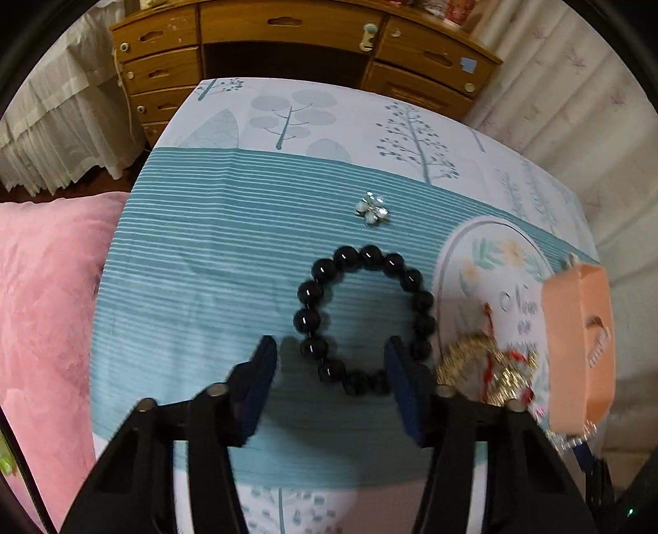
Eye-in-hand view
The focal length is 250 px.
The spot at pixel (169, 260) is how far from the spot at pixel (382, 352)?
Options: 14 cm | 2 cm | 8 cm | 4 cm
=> 14 cm
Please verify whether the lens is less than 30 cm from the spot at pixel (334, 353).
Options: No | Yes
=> Yes
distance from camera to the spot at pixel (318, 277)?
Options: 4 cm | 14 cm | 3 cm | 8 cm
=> 14 cm
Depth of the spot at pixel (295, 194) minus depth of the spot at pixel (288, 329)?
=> 3 cm
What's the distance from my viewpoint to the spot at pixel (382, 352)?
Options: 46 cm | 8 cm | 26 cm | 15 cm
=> 15 cm
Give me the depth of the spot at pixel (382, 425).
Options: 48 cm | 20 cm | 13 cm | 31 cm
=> 13 cm
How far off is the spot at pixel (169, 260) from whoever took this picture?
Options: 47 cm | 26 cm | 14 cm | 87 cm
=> 14 cm
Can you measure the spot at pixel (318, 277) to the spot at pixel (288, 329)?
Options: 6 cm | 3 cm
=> 3 cm
